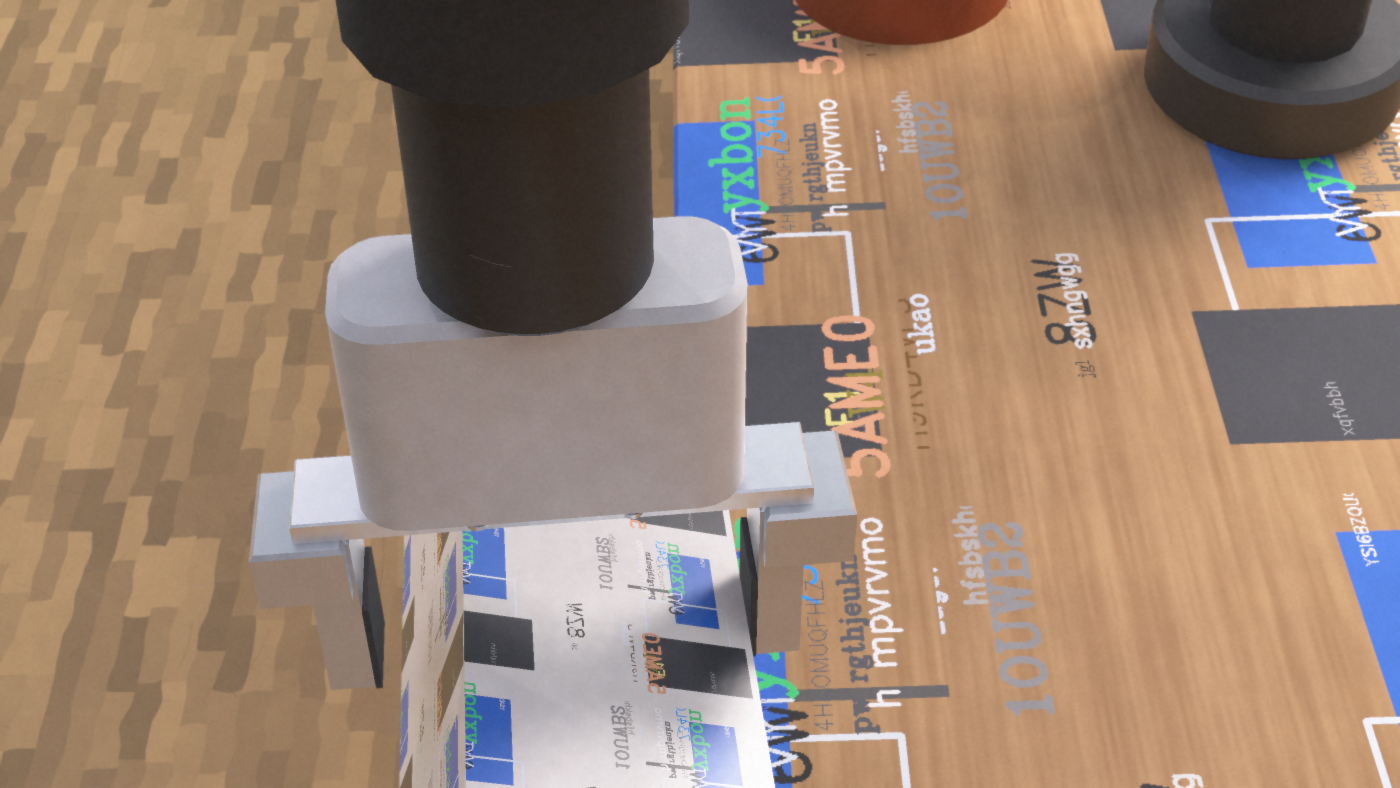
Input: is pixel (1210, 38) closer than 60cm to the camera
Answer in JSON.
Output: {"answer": false}
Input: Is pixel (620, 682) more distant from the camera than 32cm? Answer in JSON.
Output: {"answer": true}
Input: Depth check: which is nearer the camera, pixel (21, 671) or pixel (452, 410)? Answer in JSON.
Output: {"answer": "pixel (452, 410)"}
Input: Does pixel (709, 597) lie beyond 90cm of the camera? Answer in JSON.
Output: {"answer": false}
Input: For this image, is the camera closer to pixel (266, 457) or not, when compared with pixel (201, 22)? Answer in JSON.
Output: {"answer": true}
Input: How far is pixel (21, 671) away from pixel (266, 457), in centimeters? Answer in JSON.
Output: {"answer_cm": 26.4}
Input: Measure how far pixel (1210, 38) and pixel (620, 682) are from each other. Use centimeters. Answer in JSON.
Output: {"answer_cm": 46.9}
